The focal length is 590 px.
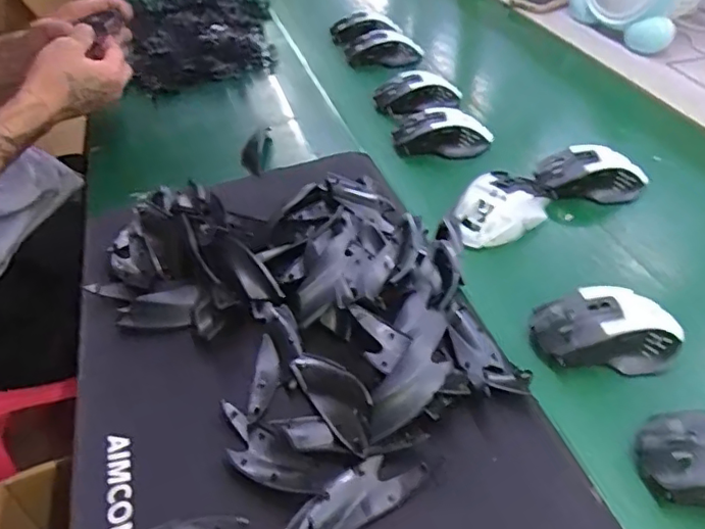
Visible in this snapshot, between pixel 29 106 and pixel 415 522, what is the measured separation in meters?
0.577

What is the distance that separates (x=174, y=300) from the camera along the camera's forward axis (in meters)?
0.504

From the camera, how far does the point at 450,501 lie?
360mm

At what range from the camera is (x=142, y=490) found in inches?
15.48

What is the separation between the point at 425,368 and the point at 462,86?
1.112 metres

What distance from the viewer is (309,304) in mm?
463

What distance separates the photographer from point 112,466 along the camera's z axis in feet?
1.346

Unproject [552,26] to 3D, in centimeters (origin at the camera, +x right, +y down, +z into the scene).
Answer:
(36.0, -42.9, 104.7)

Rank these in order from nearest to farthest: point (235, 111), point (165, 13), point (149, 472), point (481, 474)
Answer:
point (481, 474)
point (149, 472)
point (235, 111)
point (165, 13)

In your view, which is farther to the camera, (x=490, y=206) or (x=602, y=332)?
(x=490, y=206)

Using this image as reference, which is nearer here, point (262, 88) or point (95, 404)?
point (95, 404)

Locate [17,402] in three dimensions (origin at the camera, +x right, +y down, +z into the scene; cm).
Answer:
(-47.1, 19.5, 87.7)

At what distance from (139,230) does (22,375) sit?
350 millimetres

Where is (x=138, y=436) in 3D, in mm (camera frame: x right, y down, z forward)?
(-148, 119, 425)

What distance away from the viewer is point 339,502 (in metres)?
0.362

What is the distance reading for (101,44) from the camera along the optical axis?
72.2cm

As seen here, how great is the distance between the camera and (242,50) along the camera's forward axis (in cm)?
89.6

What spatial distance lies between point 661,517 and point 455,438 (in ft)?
0.442

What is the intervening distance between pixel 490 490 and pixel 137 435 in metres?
0.243

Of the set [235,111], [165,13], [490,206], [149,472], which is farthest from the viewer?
[165,13]

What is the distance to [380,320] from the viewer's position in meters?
0.436

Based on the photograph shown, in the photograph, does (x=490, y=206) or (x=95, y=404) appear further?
(x=490, y=206)

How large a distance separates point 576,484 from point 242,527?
0.204 metres
